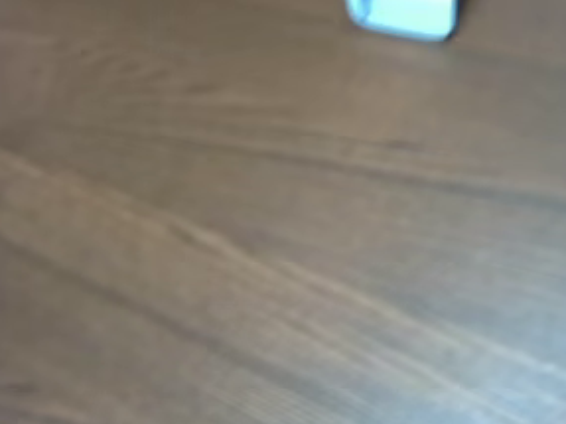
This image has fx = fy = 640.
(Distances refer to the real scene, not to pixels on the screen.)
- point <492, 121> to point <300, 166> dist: 0.150 m
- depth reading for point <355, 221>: 0.473 m
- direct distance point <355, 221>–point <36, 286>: 0.268 m
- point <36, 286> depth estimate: 0.535 m
